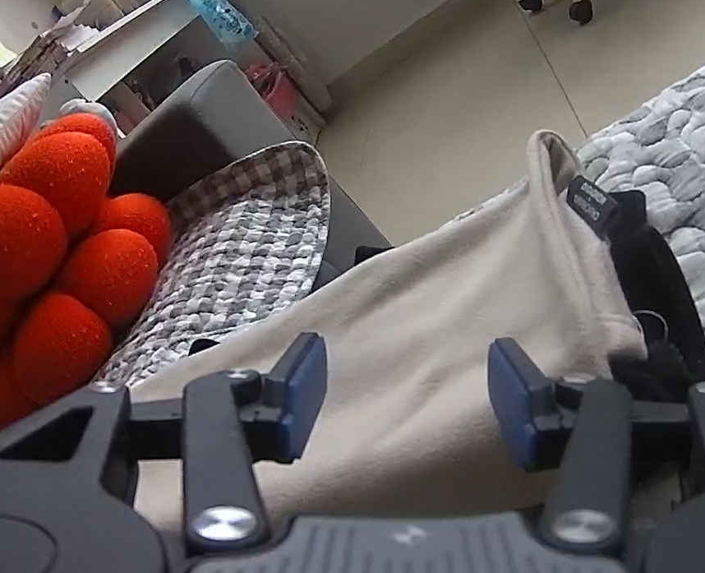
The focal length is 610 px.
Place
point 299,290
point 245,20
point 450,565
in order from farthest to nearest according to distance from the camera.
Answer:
point 245,20 → point 299,290 → point 450,565

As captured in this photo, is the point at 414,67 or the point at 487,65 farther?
the point at 414,67

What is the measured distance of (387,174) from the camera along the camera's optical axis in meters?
1.49

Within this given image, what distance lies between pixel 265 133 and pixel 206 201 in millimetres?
139

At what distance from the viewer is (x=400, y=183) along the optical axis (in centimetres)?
140.8

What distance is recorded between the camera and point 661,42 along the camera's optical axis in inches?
40.73

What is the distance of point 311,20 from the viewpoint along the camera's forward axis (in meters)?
2.02

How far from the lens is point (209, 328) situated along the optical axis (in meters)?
0.56

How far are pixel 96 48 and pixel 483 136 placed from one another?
91.2 centimetres

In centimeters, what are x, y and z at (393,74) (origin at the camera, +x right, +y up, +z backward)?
(13.5, 72.4, -200.8)

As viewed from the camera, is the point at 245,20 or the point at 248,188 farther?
the point at 245,20

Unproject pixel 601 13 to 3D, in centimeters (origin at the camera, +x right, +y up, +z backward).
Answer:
(59.7, 64.9, -128.2)

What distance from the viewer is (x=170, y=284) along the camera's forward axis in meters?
0.66

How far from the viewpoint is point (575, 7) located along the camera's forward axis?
129.8cm

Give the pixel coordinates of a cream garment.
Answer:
(426,314)

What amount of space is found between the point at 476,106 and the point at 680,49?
543 millimetres

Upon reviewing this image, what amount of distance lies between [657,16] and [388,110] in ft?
2.92

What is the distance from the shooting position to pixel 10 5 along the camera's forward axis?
62.42 inches
